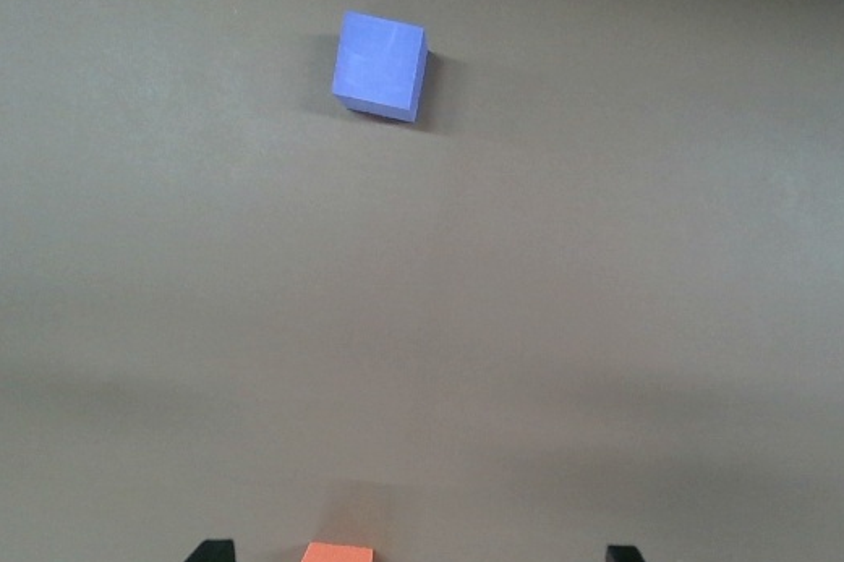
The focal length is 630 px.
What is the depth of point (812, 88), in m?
0.528
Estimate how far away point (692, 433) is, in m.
0.574
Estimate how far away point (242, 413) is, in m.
0.564
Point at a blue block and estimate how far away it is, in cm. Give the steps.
Location: (383, 54)
Edge pixels: (371, 112), (389, 20)
Apparent span = √((389 − 371)² + (112 − 20)²) = 94 px
True span ≈ 6.7 cm
Distance from the camera = focal length × true span ÷ apparent span = 630 × 6.7 ÷ 94 = 44.9 cm
